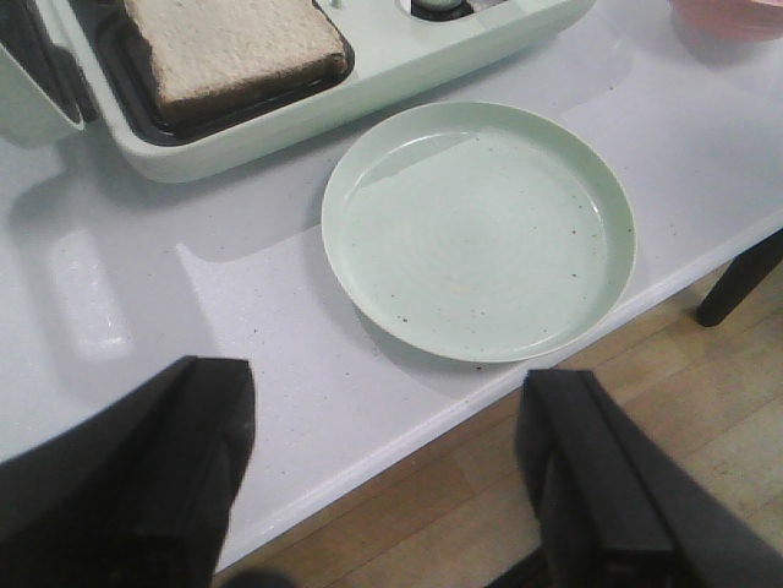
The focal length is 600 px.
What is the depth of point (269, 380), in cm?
32.7
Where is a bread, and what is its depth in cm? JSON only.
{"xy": [222, 54], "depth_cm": 33.2}
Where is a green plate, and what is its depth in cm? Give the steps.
Pixel: (480, 235)
Edge pixels: (323, 232), (634, 232)
Apparent span = 634 - 323 = 311 px
True span ≈ 18.3 cm
Depth = focal length * true span / apparent span = 600 * 18.3 / 311 = 35.3 cm
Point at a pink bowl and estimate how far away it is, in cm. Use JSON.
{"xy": [729, 18], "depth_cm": 42.1}
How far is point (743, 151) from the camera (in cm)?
41.4
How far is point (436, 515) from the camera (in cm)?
101.1
